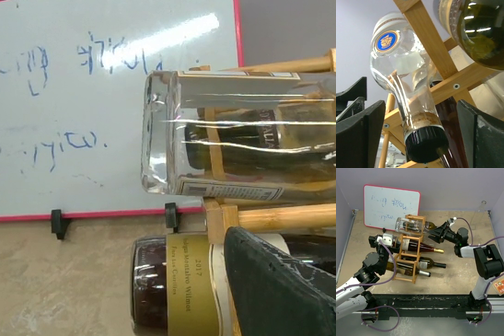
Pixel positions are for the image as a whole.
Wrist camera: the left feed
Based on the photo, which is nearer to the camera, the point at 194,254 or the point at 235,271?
the point at 235,271

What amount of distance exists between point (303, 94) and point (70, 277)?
35.0cm

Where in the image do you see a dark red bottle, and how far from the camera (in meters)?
(170, 290), 0.253 meters

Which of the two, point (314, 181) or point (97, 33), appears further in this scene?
point (97, 33)

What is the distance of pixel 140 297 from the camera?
10.17 inches

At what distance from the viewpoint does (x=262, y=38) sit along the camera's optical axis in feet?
2.132

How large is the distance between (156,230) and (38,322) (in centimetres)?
18.1

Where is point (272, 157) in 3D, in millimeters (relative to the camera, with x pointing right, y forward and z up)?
(63, 249, 7)

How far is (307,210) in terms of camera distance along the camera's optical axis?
0.748 ft

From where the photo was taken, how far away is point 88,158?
1.649 ft

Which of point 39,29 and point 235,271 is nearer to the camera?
point 235,271

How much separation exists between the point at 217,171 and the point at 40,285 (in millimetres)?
323

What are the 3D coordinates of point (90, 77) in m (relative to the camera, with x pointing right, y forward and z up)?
(-0.098, 0.492, 0.115)

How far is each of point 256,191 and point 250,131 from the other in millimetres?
37

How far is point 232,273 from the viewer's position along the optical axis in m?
0.142

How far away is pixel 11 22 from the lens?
1.631ft

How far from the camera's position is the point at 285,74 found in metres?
0.267

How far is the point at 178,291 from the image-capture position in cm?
25.3
